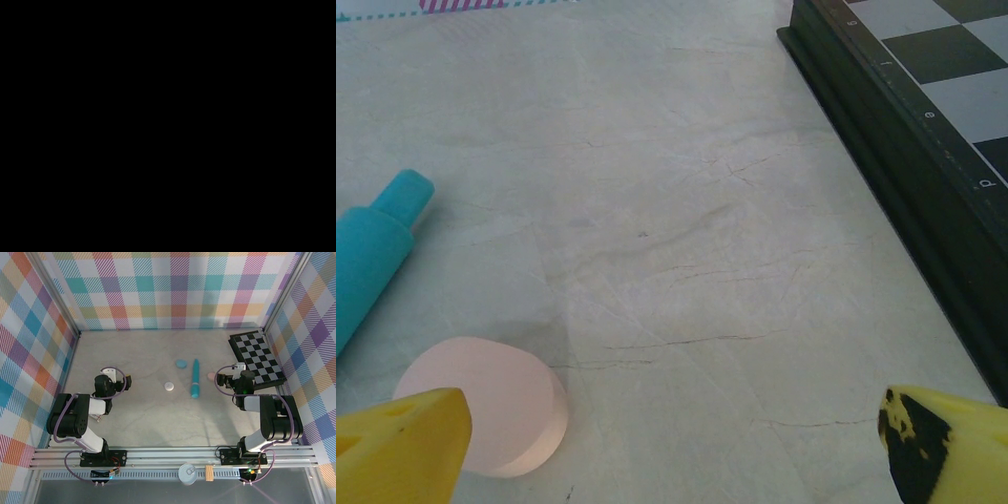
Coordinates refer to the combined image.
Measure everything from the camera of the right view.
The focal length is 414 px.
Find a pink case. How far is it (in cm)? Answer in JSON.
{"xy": [484, 403], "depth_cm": 13.7}
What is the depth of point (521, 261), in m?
0.200
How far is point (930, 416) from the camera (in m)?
0.076
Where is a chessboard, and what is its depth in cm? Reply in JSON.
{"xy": [903, 138], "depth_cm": 17.7}
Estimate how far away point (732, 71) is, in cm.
27.3
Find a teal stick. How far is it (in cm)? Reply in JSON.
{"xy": [373, 253], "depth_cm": 18.3}
